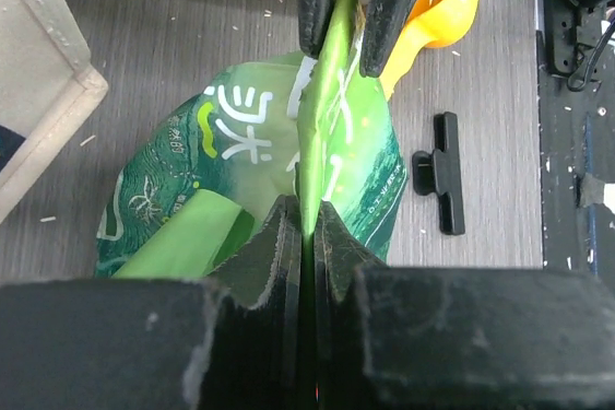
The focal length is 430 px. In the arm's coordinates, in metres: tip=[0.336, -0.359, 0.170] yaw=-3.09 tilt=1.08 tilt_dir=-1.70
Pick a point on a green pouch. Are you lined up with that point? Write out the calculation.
Green pouch: at (208, 156)
Where the gripper would land, going straight down: (236, 218)
Error right in the picture ≈ -0.031 m
Error up in the picture ≈ 0.020 m
Picture right, in the arm's axes = (cos(yaw), sin(yaw)) = (cos(-3.09), sin(-3.09)) = (-0.999, -0.052)
Picture up, in the arm's axes = (-sin(yaw), cos(yaw)) = (0.052, -0.999)
Move = error right × picture right + error up × picture up = -0.031 × (-0.999, -0.052) + 0.020 × (0.052, -0.999) = (0.032, -0.018) m
Target = tip + move = (0.336, -0.359) + (0.032, -0.018) = (0.368, -0.377) m
Length of the move = √(0.032² + (-0.018)²) = 0.037 m
Lined up (within 0.02 m)? 0.037 ≥ 0.02, so no
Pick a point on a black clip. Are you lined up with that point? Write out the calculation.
Black clip: at (438, 168)
Where the gripper would land, going straight down: (236, 218)
Error right in the picture ≈ 0.154 m
Error up in the picture ≈ 0.039 m
Picture right, in the arm's axes = (cos(yaw), sin(yaw)) = (cos(-3.09), sin(-3.09)) = (-0.999, -0.052)
Picture up, in the arm's axes = (-sin(yaw), cos(yaw)) = (0.052, -0.999)
Move = error right × picture right + error up × picture up = 0.154 × (-0.999, -0.052) + 0.039 × (0.052, -0.999) = (-0.152, -0.047) m
Target = tip + move = (0.336, -0.359) + (-0.152, -0.047) = (0.184, -0.406) m
Length of the move = √((-0.152)² + (-0.047)²) = 0.159 m
Lined up (within 0.02 m)? 0.159 ≥ 0.02, so no
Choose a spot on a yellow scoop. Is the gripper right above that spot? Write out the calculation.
Yellow scoop: at (442, 14)
Where the gripper would land, going straight down: (236, 218)
Error right in the picture ≈ 0.138 m
Error up in the picture ≈ 0.146 m
Picture right, in the arm's axes = (cos(yaw), sin(yaw)) = (cos(-3.09), sin(-3.09)) = (-0.999, -0.052)
Picture up, in the arm's axes = (-sin(yaw), cos(yaw)) = (0.052, -0.999)
Move = error right × picture right + error up × picture up = 0.138 × (-0.999, -0.052) + 0.146 × (0.052, -0.999) = (-0.130, -0.153) m
Target = tip + move = (0.336, -0.359) + (-0.130, -0.153) = (0.206, -0.512) m
Length of the move = √((-0.130)² + (-0.153)²) = 0.201 m
Lined up (within 0.02 m)? 0.201 ≥ 0.02, so no
